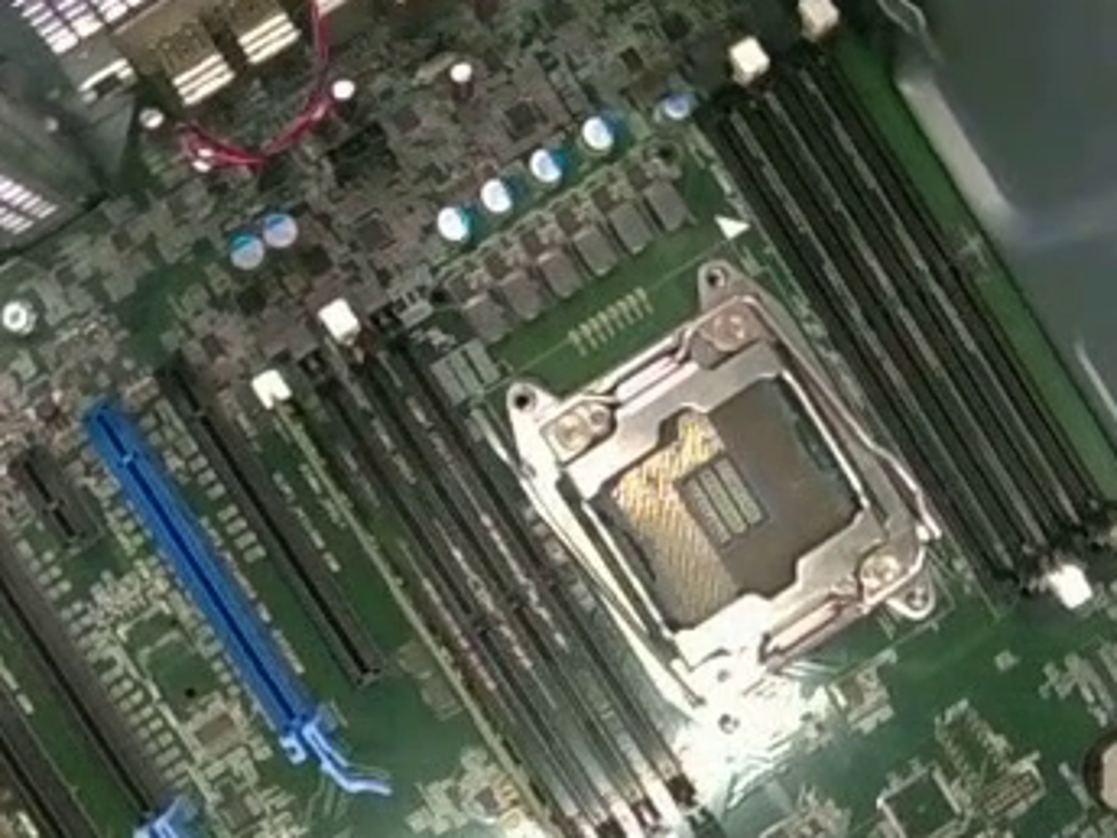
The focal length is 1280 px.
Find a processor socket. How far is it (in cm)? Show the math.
Location: (738, 518)
Opposite edges: (627, 363), (829, 634)
Size in pixels = √((829 − 627)² + (634 − 363)²) = 338 px
Real size ≈ 8.4 cm
Depth = focal length × real size / size in pixels = 1280 × 8.4 / 338 = 31.8 cm
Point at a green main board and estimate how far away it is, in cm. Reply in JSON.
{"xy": [910, 755], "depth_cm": 32.2}
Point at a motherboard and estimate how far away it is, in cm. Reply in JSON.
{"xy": [579, 469], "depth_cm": 31.2}
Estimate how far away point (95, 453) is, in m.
0.314
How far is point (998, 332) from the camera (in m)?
0.318
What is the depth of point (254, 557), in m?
0.315
